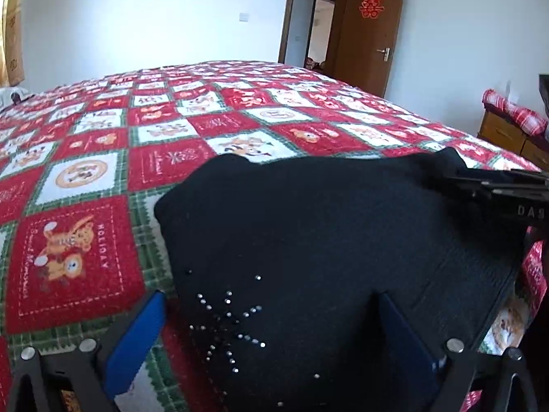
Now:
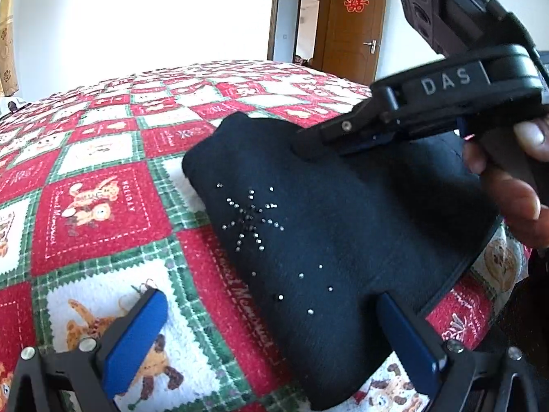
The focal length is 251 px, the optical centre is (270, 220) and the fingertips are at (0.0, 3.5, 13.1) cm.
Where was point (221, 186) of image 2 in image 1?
[192, 273]
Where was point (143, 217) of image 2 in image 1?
[117, 278]
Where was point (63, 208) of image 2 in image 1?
[36, 253]
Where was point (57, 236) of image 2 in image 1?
[29, 290]
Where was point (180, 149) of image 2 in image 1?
[167, 181]
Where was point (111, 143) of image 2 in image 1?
[94, 166]
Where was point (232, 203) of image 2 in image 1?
[204, 301]
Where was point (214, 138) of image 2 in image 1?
[189, 193]
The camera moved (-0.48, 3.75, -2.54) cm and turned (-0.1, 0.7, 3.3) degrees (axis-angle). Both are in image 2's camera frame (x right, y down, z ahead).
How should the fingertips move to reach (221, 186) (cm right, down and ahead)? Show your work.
Same point in image 1: (192, 273)
Lens distortion: small
With the camera's turn undone = (192, 273) rotated by (0.1, -0.7, -3.3) degrees = (192, 277)
Shift in y = 277 − 186 = 91 px
Pixels from centre = 277 − 220 = 57 px
Depth = (focal length × move down − pixels from centre × move ahead) / shift = (251 × 3.75 − 57 × (-2.54)) / 91 = (941.25 − (-144.78)) / 91 = 1086.03 / 91 = 11.9 cm
Right of the camera = (x − centre x) × depth / focal length = (221 − 270) × 11.9 / 251 = -2.3 cm
Down from the camera = (y − centre y) × depth / focal length = (186 − 220) × 11.9 / 251 = -1.6 cm
From the fingertips = (right, down, depth) − fingertips = (-2.3, -1.6, 11.9) − (0.0, 3.5, 13.1) = (-2.3, -5.1, -1.2) cm
Between the fingers? no
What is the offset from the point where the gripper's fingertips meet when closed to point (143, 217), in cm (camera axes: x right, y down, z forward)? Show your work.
Same point in image 1: (117, 278)
Lens distortion: too large to triangulate
Depth by eye ≈ 13.7 cm
Right of the camera ≈ -7.6 cm
Down from the camera ≈ -0.2 cm
From the fingertips = (right, down, depth) − fingertips = (-7.6, -0.2, 13.7) − (0.0, 3.5, 13.1) = (-7.6, -3.7, 0.6) cm
Between the fingers? no
